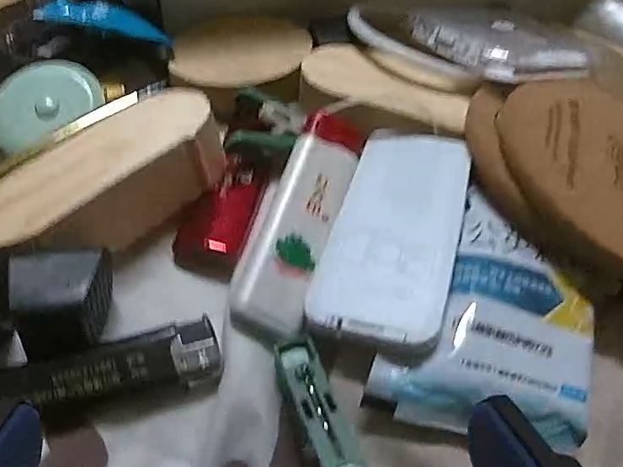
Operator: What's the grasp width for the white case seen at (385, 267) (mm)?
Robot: 37 mm
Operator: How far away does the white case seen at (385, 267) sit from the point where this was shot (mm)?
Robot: 142 mm
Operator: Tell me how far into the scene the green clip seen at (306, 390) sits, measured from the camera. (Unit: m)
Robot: 0.129 m
